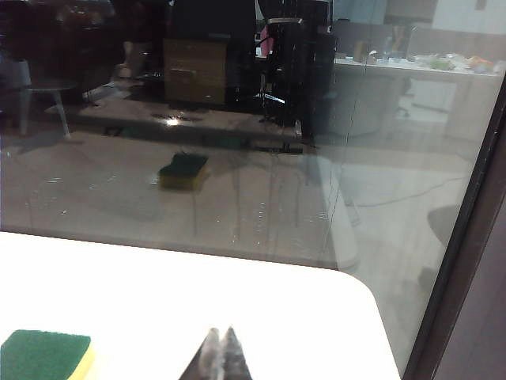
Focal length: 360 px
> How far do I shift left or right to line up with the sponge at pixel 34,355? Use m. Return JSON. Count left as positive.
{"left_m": 0.174}
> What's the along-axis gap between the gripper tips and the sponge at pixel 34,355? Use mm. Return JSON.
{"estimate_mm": 111}
